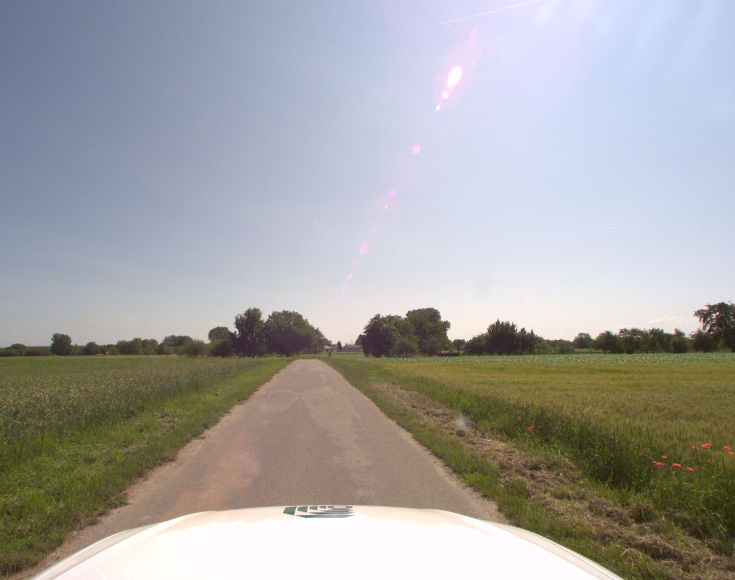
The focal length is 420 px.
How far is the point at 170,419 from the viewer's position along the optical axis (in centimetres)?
799

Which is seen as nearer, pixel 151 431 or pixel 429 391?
pixel 151 431

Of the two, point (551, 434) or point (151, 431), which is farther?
point (151, 431)

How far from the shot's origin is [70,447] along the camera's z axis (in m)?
5.38

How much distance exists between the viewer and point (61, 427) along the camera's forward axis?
5.92 metres

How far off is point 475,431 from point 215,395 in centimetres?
823

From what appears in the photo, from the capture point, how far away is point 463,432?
6926mm

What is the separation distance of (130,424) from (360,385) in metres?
9.26

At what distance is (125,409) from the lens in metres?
8.00

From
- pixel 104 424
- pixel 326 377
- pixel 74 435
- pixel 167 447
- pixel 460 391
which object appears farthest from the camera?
pixel 326 377

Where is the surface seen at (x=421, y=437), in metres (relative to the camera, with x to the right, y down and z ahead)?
(0.85, 2.36, 6.77)

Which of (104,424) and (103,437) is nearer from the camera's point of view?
(103,437)

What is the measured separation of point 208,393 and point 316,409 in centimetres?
429

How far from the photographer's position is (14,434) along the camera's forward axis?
5227mm

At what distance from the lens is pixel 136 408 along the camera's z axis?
8260 mm

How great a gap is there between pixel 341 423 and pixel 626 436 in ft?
15.4

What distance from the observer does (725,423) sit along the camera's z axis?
653 centimetres

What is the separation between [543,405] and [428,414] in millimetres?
2486

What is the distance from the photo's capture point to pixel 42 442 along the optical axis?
4.94m

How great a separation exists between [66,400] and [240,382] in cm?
911

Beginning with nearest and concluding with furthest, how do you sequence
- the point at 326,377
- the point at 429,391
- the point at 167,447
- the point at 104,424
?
1. the point at 167,447
2. the point at 104,424
3. the point at 429,391
4. the point at 326,377

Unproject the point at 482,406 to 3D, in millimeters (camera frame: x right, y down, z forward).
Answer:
(2339, 2418, 8942)

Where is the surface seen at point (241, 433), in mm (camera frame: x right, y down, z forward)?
(-2277, 2548, 7141)
